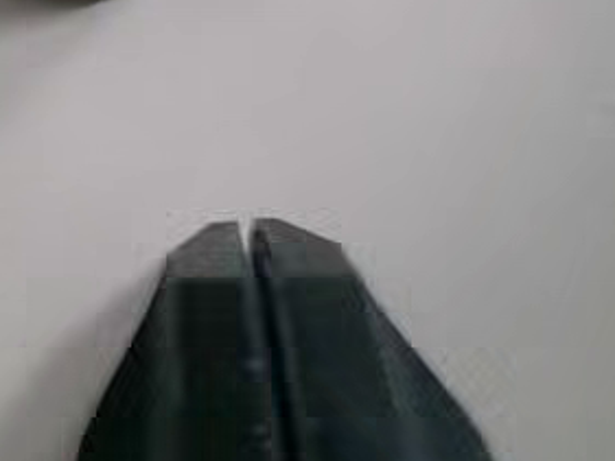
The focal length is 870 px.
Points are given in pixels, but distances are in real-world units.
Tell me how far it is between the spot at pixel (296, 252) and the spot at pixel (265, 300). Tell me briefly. ~0.9 cm
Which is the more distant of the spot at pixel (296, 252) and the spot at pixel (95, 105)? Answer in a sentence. The spot at pixel (95, 105) is the more distant one.
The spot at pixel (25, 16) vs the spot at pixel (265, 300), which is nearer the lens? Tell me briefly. the spot at pixel (265, 300)
